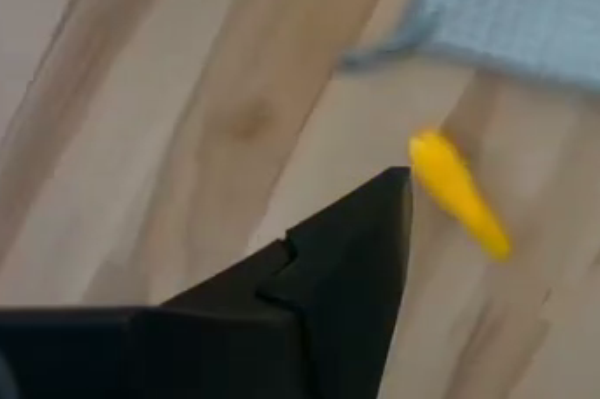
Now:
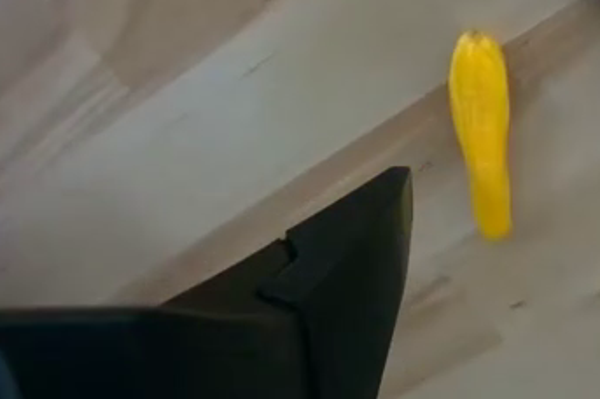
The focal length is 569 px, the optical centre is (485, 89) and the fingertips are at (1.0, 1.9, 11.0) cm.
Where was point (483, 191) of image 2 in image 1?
[479, 232]
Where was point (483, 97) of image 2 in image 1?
[444, 170]
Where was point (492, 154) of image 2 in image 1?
[471, 204]
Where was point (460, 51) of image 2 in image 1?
[415, 150]
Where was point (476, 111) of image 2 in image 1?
[444, 181]
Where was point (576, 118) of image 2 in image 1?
[514, 152]
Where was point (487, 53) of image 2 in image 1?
[432, 141]
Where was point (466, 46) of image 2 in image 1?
[416, 144]
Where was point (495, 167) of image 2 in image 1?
[478, 211]
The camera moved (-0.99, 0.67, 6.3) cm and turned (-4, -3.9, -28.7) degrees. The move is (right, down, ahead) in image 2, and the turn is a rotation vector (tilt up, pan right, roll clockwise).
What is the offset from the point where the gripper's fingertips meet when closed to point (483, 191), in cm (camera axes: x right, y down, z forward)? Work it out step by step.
Same point in image 1: (479, 232)
Lens distortion: small
Without the rotation = (479, 232) rotated by (4, 3.9, 28.7) degrees = (459, 181)
Disparity in x = 459 - 483 = -24 px
Pixels from centre = 459 - 485 = -26 px
Depth = (focal length * move right - pixels from centre * move ahead) / disparity = (569 * (-0.99) - (-26) * 6.3) / (-24) = (-563.31 - (-163.8)) / (-24) = -399.51 / (-24) = 16.6 cm
Right of the camera = (x - centre x) * depth / focal length = (483 - 485) * 16.6 / 569 = -0.1 cm
Down from the camera = (y - centre y) * depth / focal length = (191 - 89) * 16.6 / 569 = 3.0 cm
From the fingertips = (right, down, depth) - fingertips = (-0.1, 3.0, 16.6) - (1.0, 1.9, 11.0) = (-1.1, 1.1, 5.6) cm
Would closing now pinch that exact spot? no
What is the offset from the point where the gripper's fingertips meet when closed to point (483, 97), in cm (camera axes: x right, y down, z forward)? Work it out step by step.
Same point in image 1: (444, 170)
Lens distortion: small
Without the rotation = (444, 170) rotated by (4, 3.9, 28.7) degrees = (458, 111)
Disparity in x = 458 - 483 = -25 px
Pixels from centre = 458 - 485 = -27 px
Depth = (focal length * move right - pixels from centre * move ahead) / disparity = (569 * (-0.99) - (-27) * 6.3) / (-25) = (-563.31 - (-170.1)) / (-25) = -393.21 / (-25) = 15.7 cm
Right of the camera = (x - centre x) * depth / focal length = (483 - 485) * 15.7 / 569 = -0.1 cm
Down from the camera = (y - centre y) * depth / focal length = (97 - 89) * 15.7 / 569 = 0.2 cm
From the fingertips = (right, down, depth) - fingertips = (-0.1, 0.2, 15.7) - (1.0, 1.9, 11.0) = (-1.1, -1.7, 4.7) cm
Would closing now pinch that exact spot? no
